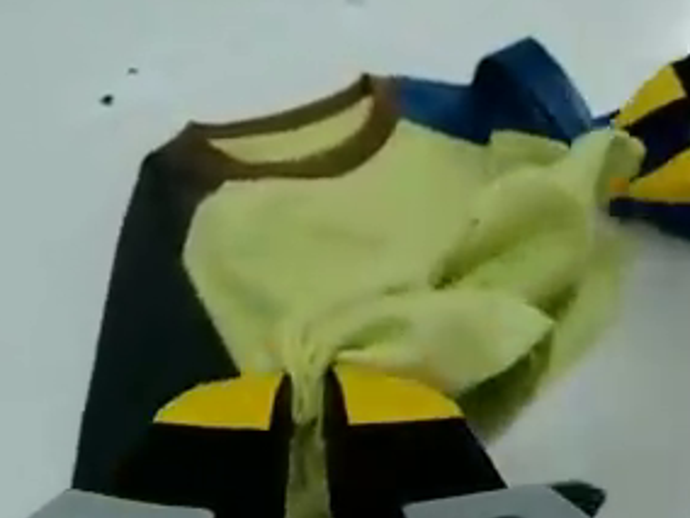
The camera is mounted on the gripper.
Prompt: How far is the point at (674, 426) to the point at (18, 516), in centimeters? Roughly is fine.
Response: 30 cm.

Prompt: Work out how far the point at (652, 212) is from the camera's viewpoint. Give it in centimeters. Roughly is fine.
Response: 29 cm.

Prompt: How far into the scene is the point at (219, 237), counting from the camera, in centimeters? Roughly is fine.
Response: 25 cm.

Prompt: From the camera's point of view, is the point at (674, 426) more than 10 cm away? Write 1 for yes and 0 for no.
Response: 1

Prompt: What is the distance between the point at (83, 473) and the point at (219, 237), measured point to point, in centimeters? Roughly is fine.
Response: 13 cm.

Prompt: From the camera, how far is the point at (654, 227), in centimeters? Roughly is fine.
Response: 29 cm.

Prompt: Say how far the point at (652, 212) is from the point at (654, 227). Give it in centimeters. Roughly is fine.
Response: 1 cm.

